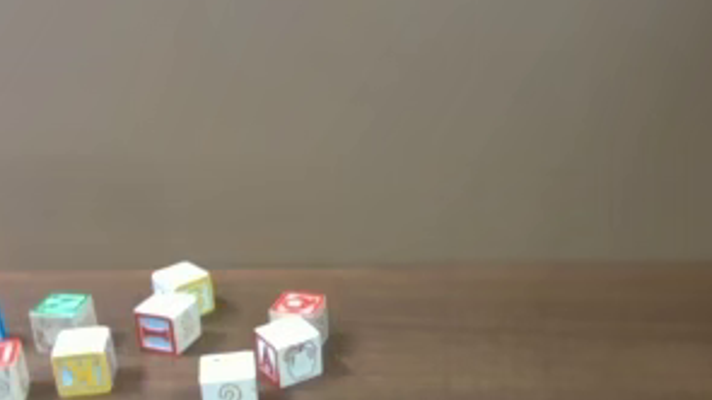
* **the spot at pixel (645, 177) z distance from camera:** 60.5cm
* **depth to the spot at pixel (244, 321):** 55.2cm
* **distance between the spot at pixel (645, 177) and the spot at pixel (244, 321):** 32.7cm
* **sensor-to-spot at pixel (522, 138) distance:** 59.9cm
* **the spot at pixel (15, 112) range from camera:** 60.8cm
